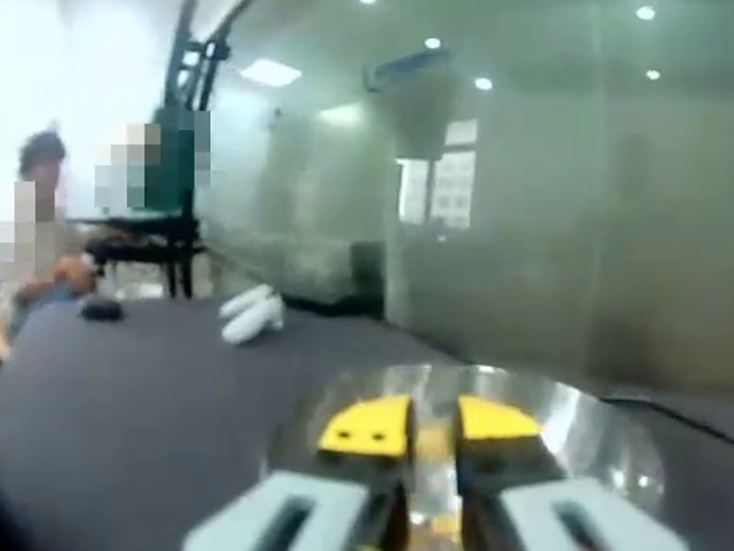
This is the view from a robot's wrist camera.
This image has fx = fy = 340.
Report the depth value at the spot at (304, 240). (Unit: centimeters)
94.4
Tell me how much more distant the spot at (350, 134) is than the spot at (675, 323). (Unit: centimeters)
45.4
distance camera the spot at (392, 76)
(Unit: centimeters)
65.6
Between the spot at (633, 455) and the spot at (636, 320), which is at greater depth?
spot at (636, 320)
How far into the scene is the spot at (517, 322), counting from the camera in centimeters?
51.1
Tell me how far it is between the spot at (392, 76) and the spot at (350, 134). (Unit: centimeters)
17.6
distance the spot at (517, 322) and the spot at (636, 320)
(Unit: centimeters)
19.7
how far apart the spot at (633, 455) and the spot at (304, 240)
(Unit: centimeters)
90.4
